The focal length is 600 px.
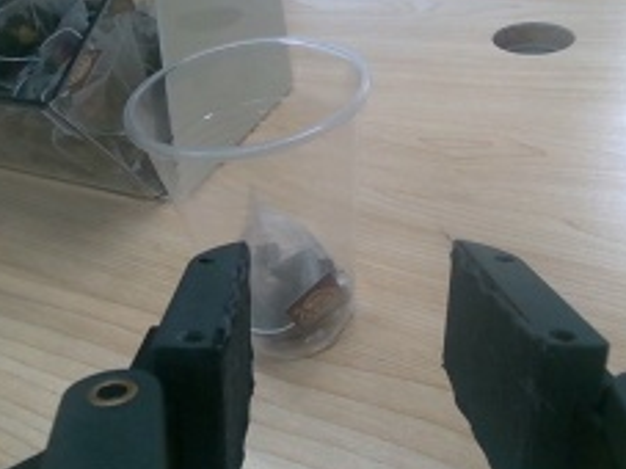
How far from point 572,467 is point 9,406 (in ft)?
0.655

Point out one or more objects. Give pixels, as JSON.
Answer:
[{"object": "clear plastic cup", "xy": [260, 186]}]

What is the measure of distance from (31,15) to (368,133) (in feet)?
0.577

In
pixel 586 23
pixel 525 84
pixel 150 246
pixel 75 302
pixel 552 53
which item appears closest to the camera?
pixel 75 302

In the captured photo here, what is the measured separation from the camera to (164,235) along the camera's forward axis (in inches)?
10.99

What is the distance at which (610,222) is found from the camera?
0.251 meters

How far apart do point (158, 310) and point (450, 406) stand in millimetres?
121

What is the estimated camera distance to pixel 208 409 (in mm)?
74

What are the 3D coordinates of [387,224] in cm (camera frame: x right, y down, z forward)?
(3.3, -0.4, 26.6)

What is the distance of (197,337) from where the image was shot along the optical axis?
0.076 metres

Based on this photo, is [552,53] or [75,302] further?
[552,53]

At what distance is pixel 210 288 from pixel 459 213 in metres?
0.195

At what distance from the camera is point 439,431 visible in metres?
0.187

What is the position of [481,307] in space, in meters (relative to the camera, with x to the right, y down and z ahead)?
(0.026, 0.011, 0.092)

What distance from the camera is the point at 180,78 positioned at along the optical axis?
19.4 centimetres

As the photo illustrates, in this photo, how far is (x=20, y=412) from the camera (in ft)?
0.687

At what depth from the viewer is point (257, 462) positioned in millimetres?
185

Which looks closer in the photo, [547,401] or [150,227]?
[547,401]
